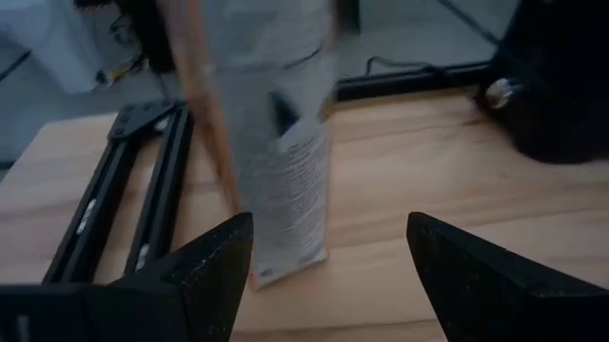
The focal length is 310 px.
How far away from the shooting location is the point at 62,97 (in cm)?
211.2

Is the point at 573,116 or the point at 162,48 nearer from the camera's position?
the point at 573,116

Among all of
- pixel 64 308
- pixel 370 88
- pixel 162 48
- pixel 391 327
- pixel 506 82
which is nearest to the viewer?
pixel 64 308

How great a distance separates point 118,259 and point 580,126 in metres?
0.373

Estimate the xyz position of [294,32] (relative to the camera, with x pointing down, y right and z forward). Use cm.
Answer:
(-4.1, -0.4, 8.9)

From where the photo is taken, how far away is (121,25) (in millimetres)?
2733

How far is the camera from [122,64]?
2.314 meters

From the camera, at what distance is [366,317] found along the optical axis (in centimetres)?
19.2

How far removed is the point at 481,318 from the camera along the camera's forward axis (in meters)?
0.069

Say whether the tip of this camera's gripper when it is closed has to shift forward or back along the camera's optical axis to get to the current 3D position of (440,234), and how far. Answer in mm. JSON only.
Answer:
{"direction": "back", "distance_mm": 24}

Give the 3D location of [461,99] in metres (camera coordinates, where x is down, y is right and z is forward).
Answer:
(-0.083, 0.171, 0.338)

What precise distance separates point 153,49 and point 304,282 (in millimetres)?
2283

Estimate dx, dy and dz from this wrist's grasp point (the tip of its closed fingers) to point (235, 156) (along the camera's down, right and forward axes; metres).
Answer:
(-0.026, -0.037, 0.008)

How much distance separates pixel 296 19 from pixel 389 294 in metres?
0.177

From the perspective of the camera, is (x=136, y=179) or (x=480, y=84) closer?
(x=136, y=179)

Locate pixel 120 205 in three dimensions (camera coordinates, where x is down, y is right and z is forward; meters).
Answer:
(0.028, -0.164, 0.270)

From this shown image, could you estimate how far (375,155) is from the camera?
11.40 inches

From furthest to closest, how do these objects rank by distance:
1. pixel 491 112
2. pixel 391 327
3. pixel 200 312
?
pixel 491 112 > pixel 391 327 > pixel 200 312

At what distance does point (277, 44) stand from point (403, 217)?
0.188m

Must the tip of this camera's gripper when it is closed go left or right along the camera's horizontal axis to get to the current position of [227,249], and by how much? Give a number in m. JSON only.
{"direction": "left", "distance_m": 0.031}

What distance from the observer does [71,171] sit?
0.306 m

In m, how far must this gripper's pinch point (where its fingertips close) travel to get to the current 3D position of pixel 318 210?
0.054

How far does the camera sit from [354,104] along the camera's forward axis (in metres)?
0.345

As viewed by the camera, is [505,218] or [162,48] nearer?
[505,218]

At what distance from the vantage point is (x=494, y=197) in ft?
0.812

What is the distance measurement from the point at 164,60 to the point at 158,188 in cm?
216.4

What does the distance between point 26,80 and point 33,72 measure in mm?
114
